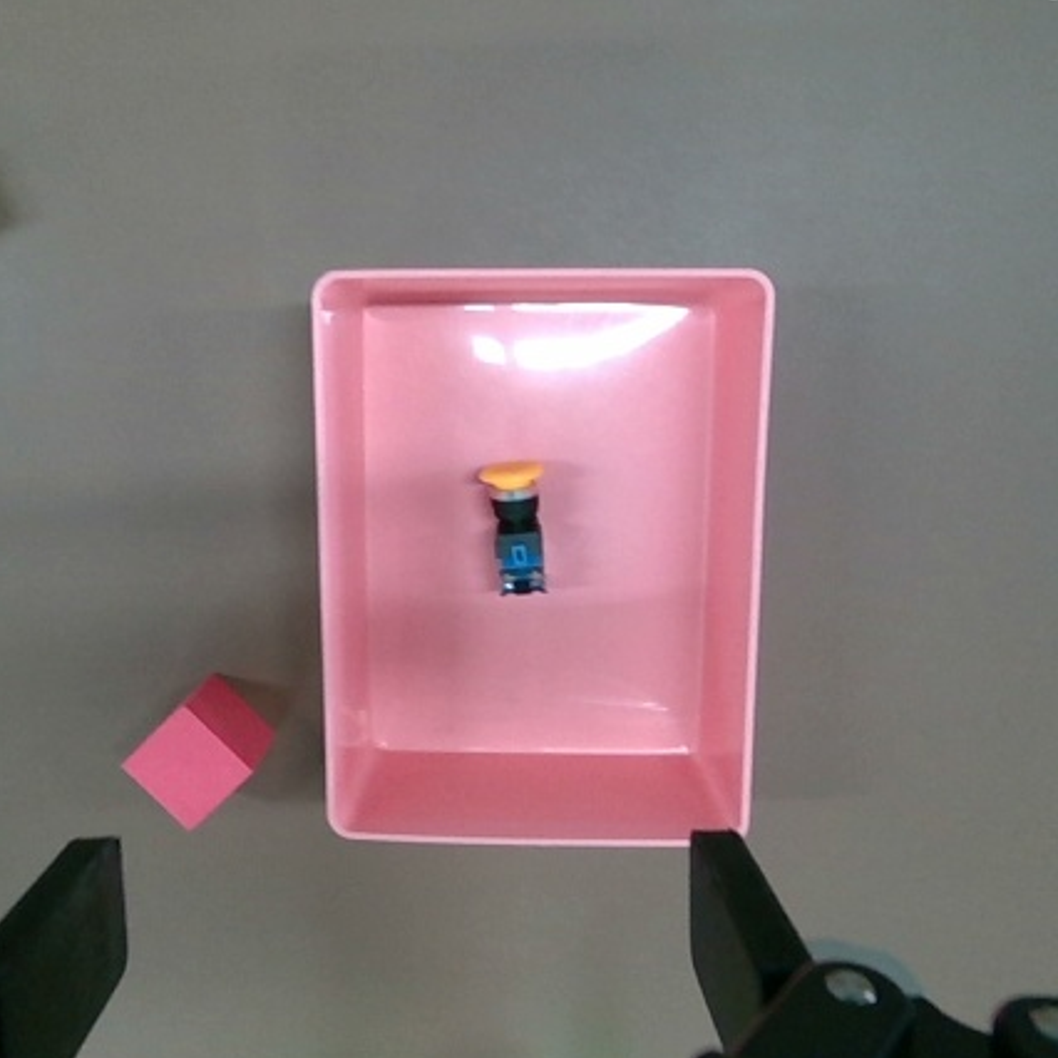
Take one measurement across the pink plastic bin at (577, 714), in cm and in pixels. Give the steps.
Actual span ≈ 24.3 cm
Edges: (321, 557), (758, 557)
Span in the image = 758 - 321 = 437 px
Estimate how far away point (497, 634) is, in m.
0.63
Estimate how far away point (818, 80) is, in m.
0.56
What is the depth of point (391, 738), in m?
0.65
